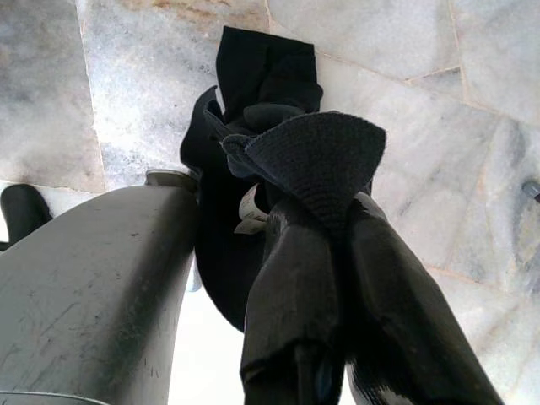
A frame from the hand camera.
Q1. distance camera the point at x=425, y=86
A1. Somewhere near 24.6 inches.

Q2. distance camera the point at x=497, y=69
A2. Somewhere near 24.9 inches.

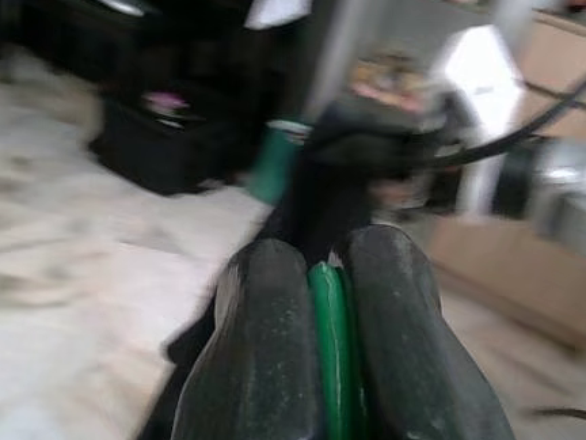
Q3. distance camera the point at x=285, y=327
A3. Somewhere near 2.7 inches.

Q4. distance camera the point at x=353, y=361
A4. Somewhere near 2.7 inches.

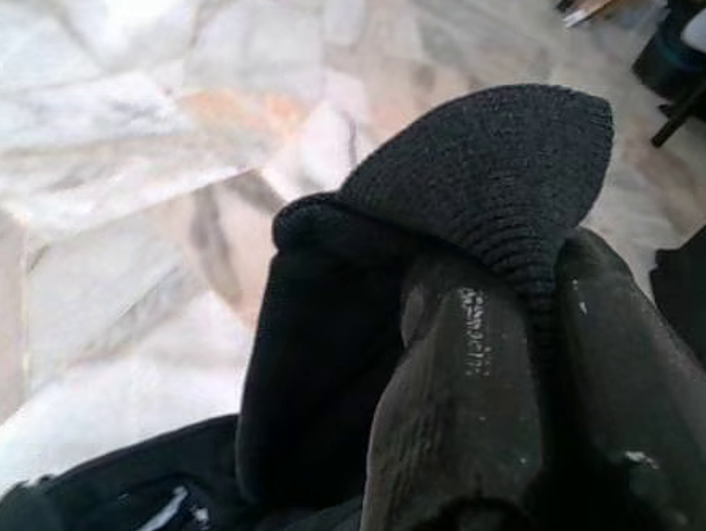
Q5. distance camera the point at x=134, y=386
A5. Somewhere near 35.1 inches.

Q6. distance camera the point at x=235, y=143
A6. Somewhere near 48.0 inches.

